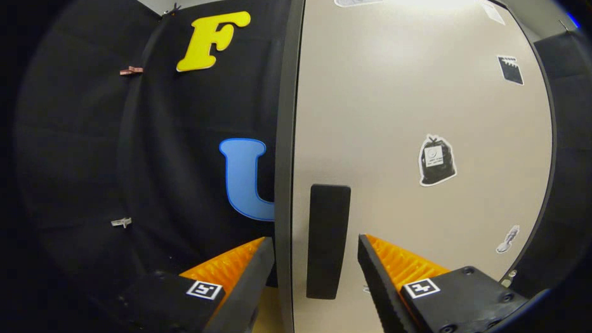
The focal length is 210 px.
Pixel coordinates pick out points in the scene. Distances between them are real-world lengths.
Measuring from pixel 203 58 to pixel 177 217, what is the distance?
0.652 m

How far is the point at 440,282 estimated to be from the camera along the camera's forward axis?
0.207ft

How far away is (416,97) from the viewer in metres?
0.188

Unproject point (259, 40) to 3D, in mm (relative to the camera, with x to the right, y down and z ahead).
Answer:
(-138, -495, 589)

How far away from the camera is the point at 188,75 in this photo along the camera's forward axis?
0.607 m

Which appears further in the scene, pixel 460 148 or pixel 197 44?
pixel 197 44

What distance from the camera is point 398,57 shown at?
18.6 cm

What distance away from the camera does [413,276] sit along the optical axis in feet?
0.275

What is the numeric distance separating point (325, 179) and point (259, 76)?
538 millimetres

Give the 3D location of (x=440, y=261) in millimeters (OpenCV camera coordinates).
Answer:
(186, 154, 202)

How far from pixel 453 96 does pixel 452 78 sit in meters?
0.028

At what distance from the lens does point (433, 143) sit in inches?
7.53

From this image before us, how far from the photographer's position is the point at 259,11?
0.582m

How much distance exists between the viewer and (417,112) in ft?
0.624

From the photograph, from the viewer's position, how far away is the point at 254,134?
24.12 inches

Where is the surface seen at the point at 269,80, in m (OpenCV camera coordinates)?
(-0.087, -0.304, 0.596)

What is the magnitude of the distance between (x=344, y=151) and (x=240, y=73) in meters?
0.564

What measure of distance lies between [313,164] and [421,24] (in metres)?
0.261

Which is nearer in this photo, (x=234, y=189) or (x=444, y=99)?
(x=444, y=99)

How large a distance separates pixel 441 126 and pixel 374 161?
0.095 meters

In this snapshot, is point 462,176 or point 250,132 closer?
point 462,176
